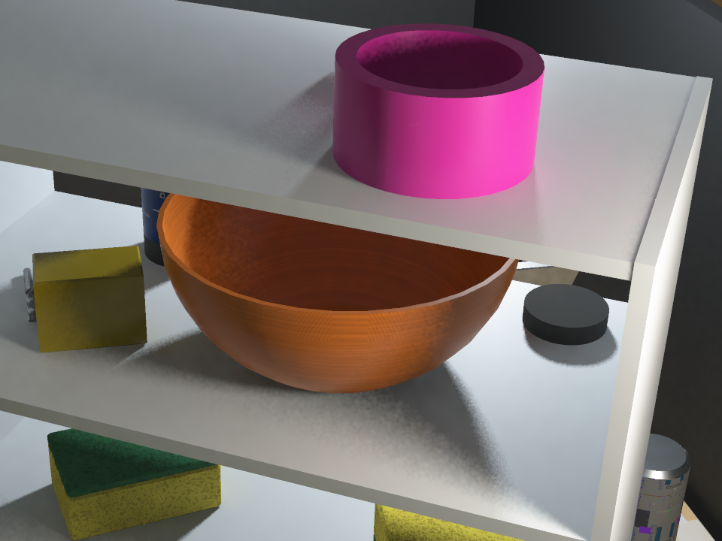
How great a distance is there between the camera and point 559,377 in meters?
0.732

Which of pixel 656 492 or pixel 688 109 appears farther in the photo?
pixel 656 492

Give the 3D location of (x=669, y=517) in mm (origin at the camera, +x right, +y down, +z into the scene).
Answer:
(225, 180, 962)

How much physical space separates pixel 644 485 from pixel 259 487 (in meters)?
0.280

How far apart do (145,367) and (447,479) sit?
18.5 centimetres

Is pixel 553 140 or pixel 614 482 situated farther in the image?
pixel 553 140

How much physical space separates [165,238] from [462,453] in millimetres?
188

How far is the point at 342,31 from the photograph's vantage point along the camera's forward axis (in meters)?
0.771

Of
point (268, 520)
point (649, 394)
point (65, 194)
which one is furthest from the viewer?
point (65, 194)

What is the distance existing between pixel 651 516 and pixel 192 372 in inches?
15.85

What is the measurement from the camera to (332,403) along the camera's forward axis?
703 millimetres

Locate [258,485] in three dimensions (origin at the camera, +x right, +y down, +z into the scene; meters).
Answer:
(-0.068, 0.143, 0.875)

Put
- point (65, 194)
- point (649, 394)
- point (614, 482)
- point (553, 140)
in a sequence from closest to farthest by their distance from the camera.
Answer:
point (614, 482) < point (553, 140) < point (649, 394) < point (65, 194)

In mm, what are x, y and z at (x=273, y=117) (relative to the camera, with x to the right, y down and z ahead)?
(-44, -76, 658)

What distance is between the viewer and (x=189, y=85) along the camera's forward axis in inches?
27.21

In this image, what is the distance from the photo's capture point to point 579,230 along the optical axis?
22.19 inches

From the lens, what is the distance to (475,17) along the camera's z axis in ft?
4.911

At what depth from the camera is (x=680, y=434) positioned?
3.759 ft

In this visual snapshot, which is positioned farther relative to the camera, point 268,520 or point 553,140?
point 268,520

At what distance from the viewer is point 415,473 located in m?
0.653

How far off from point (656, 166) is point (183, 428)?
271 millimetres

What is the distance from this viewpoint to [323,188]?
59.0 centimetres

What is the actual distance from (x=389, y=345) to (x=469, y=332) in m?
0.051
